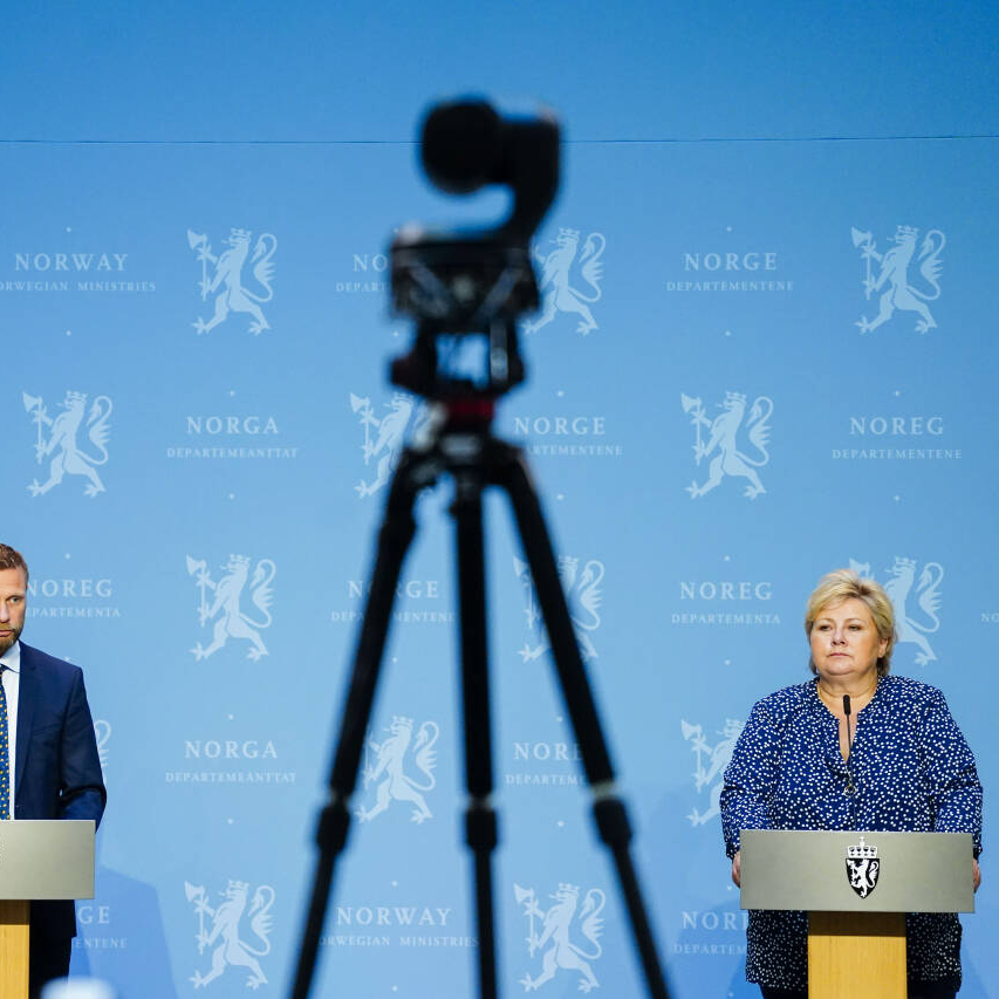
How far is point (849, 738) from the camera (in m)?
15.923
